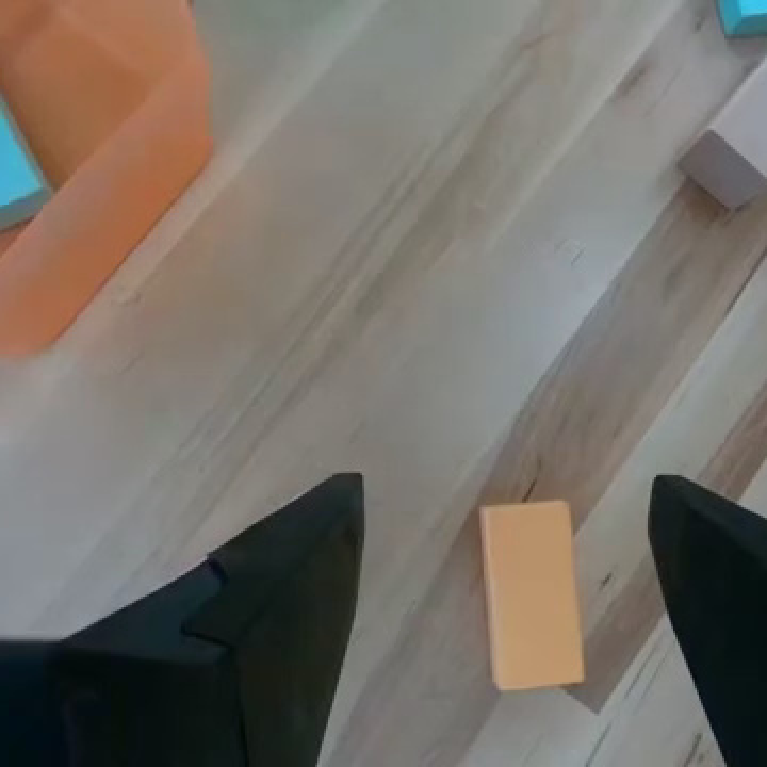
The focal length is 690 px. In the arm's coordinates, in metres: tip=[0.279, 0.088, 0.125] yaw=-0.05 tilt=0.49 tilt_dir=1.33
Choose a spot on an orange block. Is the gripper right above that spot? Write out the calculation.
Orange block: at (531, 593)
Where the gripper would land: (447, 496)
Offset right in the picture ≈ 0.027 m
Offset up in the picture ≈ -0.033 m
Picture right, in the arm's axes = (cos(yaw), sin(yaw)) = (cos(-0.05), sin(-0.05)) = (0.999, -0.050)
Picture up, in the arm's axes = (-sin(yaw), cos(yaw)) = (0.050, 0.999)
Move = offset right × picture right + offset up × picture up = 0.027 × (0.999, -0.050) + (-0.033) × (0.050, 0.999) = (0.025, -0.034) m
New position = tip + move = (0.279, 0.088) + (0.025, -0.034) = (0.304, 0.054) m
Length of the move = √(0.025² + (-0.034)²) = 0.042 m
Lined up (within 0.02 m)? 0.042 ≥ 0.02, so no
